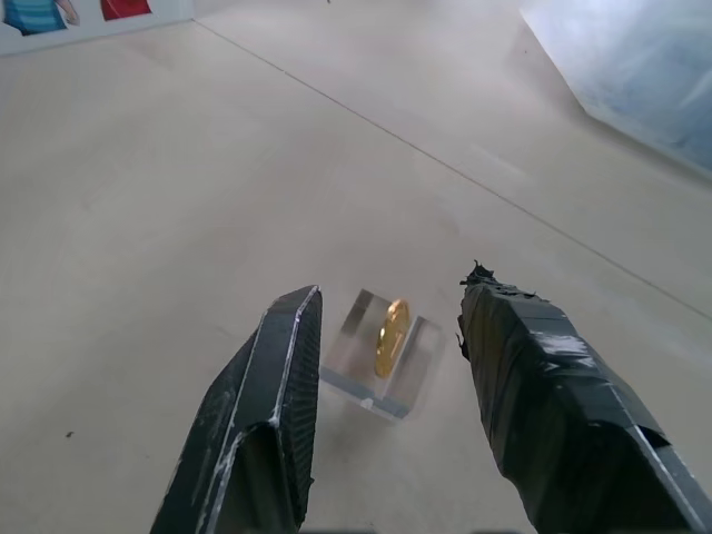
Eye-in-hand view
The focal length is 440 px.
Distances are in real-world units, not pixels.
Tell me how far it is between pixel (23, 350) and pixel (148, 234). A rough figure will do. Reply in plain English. The real-world distance between pixel (23, 350) and pixel (148, 234) is approximately 5 cm.
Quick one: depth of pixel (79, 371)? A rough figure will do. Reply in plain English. Pixel (79, 371) lies at roughly 13 cm from the camera.
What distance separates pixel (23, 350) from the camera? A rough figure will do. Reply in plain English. Relative to the camera, pixel (23, 350) sits at a depth of 13 cm.
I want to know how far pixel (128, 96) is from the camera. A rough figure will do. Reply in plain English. Seen from the camera, pixel (128, 96) lies at a depth of 19 cm.
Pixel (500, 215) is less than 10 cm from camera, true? no
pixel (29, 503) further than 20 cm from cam no
